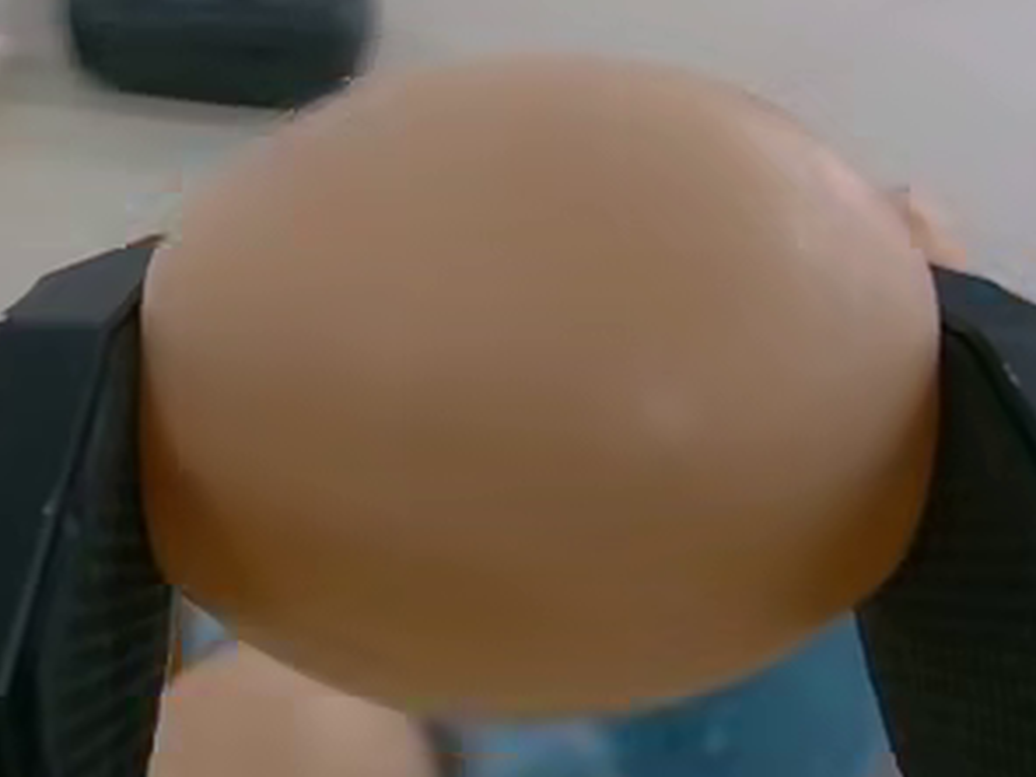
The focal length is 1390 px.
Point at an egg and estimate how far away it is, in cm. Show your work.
Location: (540, 351)
Edge pixels: (145, 388), (936, 388)
Apparent size = 936 - 145 = 791 px
True size ~ 4.6 cm
Distance from the camera = focal length * true size / apparent size = 1390 * 4.6 / 791 = 8.1 cm
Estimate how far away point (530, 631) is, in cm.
7.6
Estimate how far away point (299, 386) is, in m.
0.078
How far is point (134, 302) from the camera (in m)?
0.086
